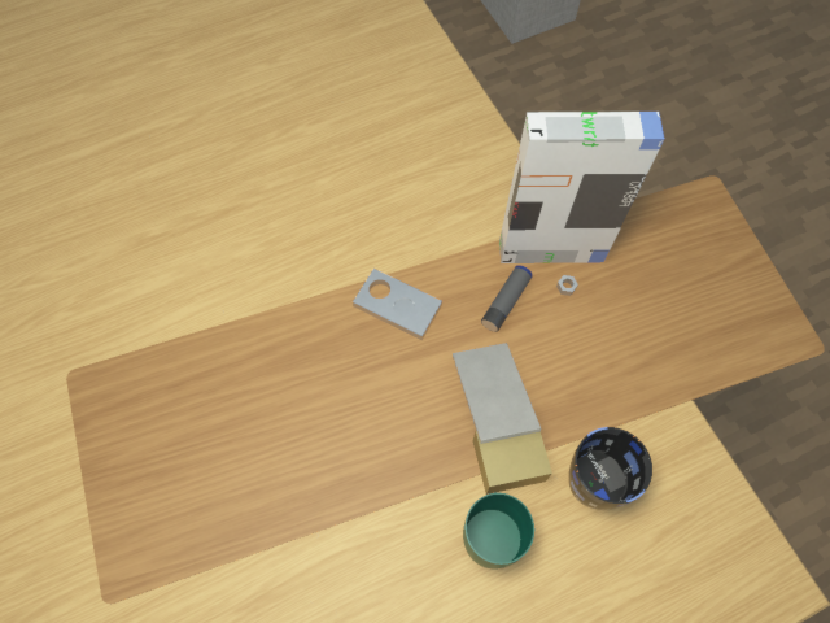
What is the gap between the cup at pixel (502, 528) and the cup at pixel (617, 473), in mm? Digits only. 45
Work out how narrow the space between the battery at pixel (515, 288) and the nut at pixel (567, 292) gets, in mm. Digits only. 24
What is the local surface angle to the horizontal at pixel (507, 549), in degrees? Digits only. 1
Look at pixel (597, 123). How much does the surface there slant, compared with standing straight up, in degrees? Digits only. 90
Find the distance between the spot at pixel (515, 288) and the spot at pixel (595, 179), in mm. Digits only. 133
